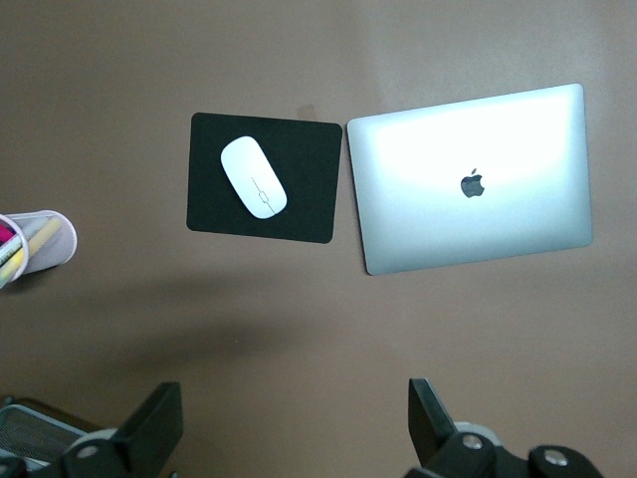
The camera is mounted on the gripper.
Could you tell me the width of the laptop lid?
21.0 cm
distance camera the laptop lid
50.7 cm
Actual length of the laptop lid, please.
30.3 cm
